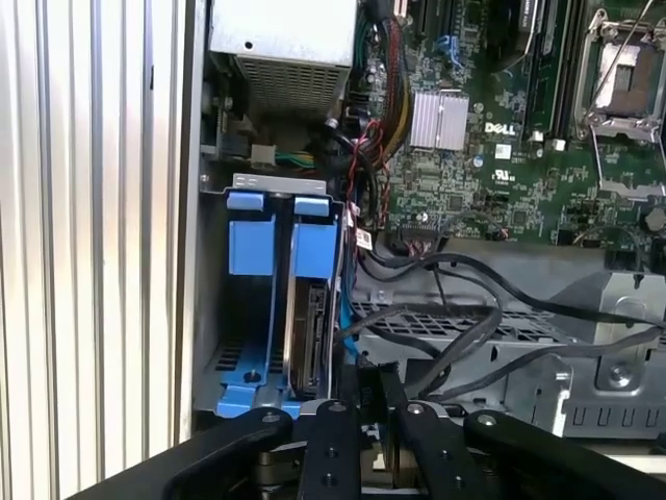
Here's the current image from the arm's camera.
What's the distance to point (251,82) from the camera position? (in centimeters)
Seen from the camera, point (251,82) lies at a depth of 21.8 cm.

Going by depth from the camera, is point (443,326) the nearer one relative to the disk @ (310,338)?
No.

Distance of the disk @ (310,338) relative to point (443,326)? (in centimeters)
The distance from point (443,326) to the disk @ (310,338) is 13.1 cm.

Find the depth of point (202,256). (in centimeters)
Along the camera's viewing axis, point (202,256) is 20.3 cm out.

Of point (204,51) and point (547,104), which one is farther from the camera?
In terms of distance to the camera, between point (547,104) and point (204,51) the larger belongs to point (547,104).

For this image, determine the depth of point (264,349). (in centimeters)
Point (264,349) is at a depth of 29.3 cm.

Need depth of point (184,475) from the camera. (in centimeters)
The scene depth at point (184,475) is 7.9 cm.

